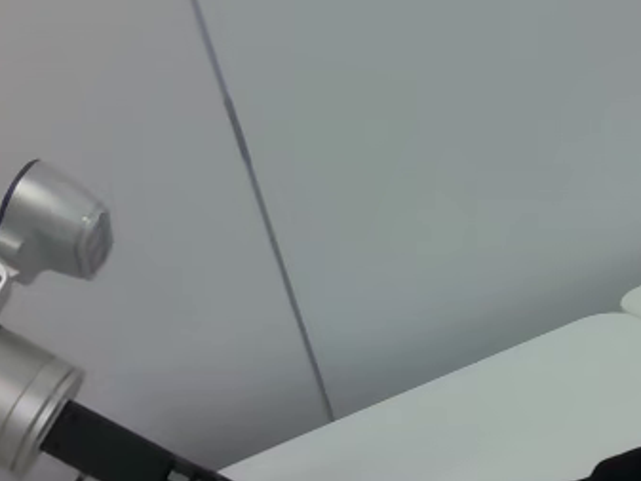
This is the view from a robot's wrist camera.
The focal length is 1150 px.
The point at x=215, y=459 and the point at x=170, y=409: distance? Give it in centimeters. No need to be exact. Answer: about 5 centimetres
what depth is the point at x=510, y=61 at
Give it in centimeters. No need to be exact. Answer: about 82 centimetres
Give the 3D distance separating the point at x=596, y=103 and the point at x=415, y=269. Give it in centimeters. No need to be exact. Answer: about 18 centimetres
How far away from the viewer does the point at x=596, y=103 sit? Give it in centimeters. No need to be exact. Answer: about 84 centimetres
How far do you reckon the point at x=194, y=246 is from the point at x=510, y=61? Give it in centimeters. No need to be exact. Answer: about 26 centimetres
